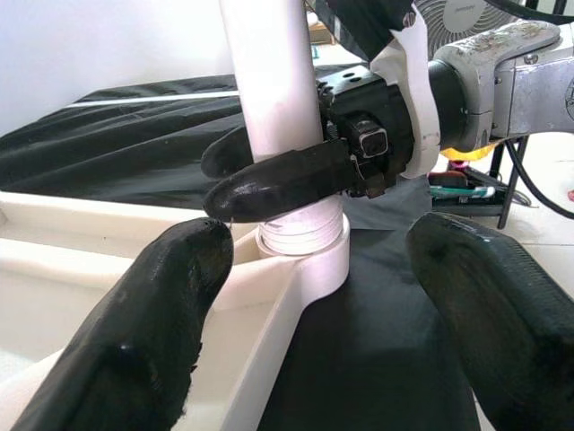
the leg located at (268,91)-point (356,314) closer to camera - the leg located at (268,91)
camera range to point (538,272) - 6.5 centimetres
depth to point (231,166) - 21.4 centimetres
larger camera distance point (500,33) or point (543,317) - point (500,33)
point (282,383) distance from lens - 18.4 centimetres
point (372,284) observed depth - 23.6 centimetres
